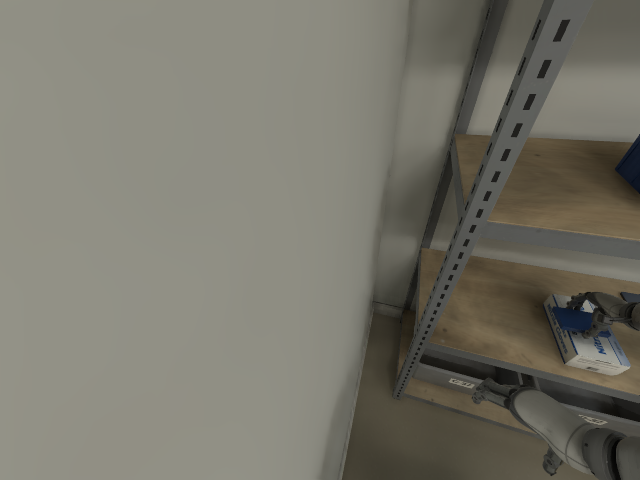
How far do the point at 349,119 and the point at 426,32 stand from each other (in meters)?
0.709

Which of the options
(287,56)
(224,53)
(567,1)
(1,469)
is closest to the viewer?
(1,469)

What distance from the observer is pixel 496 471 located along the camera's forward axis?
3.367 ft

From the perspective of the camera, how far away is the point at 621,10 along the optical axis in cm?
55.5

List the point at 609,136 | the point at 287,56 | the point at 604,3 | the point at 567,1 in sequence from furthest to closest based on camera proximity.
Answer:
the point at 609,136
the point at 604,3
the point at 567,1
the point at 287,56

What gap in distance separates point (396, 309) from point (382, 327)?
0.136 meters

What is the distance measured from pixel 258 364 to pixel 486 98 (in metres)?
0.916

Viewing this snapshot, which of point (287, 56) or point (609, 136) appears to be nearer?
point (287, 56)

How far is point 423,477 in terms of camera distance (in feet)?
3.368

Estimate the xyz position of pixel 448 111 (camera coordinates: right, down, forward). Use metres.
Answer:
(0.390, -0.390, 0.775)

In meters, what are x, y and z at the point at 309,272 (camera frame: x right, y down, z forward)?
(-0.007, 0.020, 0.160)

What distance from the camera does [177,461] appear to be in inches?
2.72

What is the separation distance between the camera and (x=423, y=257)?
1.093m

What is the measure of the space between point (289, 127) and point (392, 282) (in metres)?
1.356

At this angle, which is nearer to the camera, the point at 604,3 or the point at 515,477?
the point at 604,3

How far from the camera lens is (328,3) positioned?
11.8 cm

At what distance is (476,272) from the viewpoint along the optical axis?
1018 mm

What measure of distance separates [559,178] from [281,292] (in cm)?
74.3

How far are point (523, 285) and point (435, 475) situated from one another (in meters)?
0.835

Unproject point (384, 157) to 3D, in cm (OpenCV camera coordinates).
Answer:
(14.9, -19.0, 58.9)

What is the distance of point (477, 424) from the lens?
1141 millimetres

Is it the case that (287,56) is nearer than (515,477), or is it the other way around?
(287,56)

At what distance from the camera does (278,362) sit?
133 millimetres
